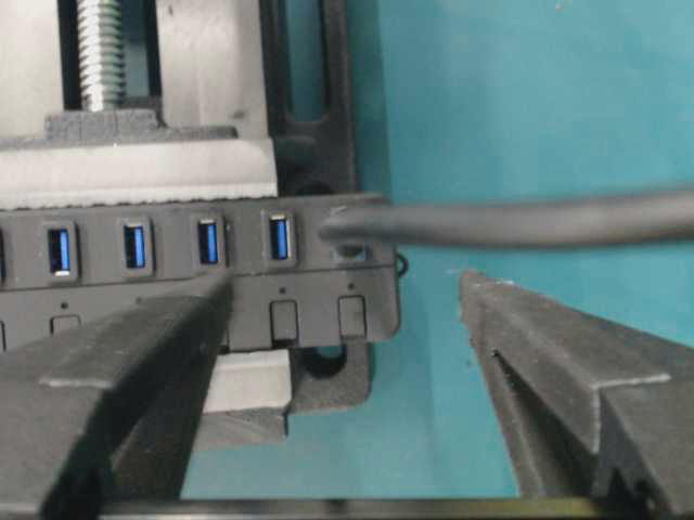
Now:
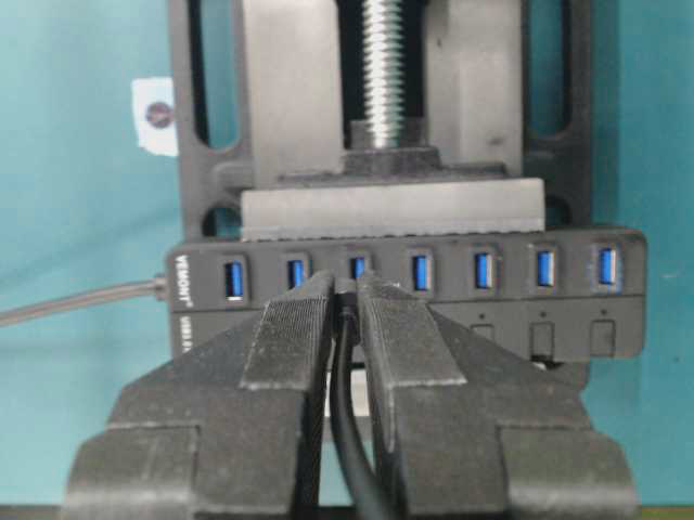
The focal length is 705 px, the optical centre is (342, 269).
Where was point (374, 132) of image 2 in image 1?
[89, 95]
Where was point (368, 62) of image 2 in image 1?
[81, 19]
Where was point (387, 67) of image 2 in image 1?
[101, 24]
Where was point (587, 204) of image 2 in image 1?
[353, 191]
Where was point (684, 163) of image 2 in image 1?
[456, 151]
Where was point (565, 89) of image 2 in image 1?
[325, 74]
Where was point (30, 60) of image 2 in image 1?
out of view
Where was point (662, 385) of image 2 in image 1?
[456, 393]
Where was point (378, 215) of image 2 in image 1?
[85, 181]
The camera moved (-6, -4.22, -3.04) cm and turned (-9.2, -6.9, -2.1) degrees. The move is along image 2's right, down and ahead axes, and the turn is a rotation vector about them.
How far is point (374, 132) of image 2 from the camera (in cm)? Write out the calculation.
Same point in image 1: (89, 95)
Lens distortion: small
With the camera's turn undone = (89, 95) rotated by (9.2, 6.9, 2.1) degrees = (179, -31)
Shift in x = 179 - 374 = -195 px
Pixels from centre = 179 - 342 = -163 px
Depth = (focal length · move right - pixels from centre · move ahead) / shift = (705 · (-6) - (-163) · (-3.04)) / (-195) = (-4230 - 495.52) / (-195) = -4725.52 / (-195) = 24.2 cm
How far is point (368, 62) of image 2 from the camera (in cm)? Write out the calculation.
Same point in image 1: (81, 19)
Lens distortion: small
With the camera's turn undone = (81, 19) rotated by (9.2, 6.9, 2.1) degrees = (170, -114)
Shift in x = 170 - 368 = -198 px
Pixels from centre = 170 - 342 = -172 px
Depth = (focal length · move right - pixels from centre · move ahead) / shift = (705 · (-6) - (-172) · (-3.04)) / (-198) = (-4230 - 522.88) / (-198) = -4752.88 / (-198) = 24.0 cm
